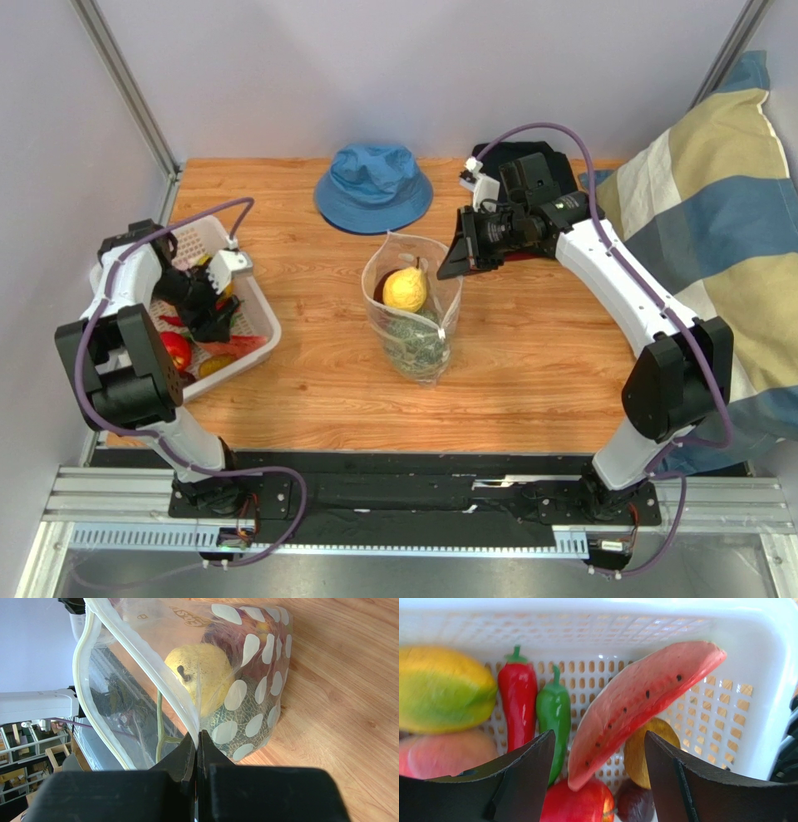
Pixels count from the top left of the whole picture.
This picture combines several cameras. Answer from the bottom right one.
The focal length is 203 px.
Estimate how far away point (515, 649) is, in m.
0.180
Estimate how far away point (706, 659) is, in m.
0.123
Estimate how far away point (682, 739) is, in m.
0.206
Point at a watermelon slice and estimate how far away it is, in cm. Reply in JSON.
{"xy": [632, 705], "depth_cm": 14.9}
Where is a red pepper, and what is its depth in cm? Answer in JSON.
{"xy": [516, 700], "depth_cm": 17.4}
